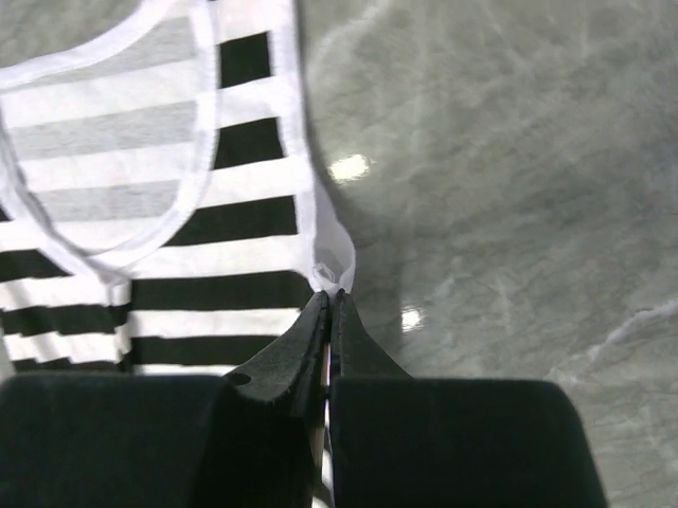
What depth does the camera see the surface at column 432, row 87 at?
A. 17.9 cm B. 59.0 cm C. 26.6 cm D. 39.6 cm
A
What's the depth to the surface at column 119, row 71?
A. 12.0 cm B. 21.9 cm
B
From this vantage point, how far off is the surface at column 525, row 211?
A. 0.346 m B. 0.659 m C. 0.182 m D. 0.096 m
C
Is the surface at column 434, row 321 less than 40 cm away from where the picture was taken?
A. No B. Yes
B
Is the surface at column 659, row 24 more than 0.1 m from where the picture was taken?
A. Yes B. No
A
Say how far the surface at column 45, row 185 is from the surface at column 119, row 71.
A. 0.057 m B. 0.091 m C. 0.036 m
B
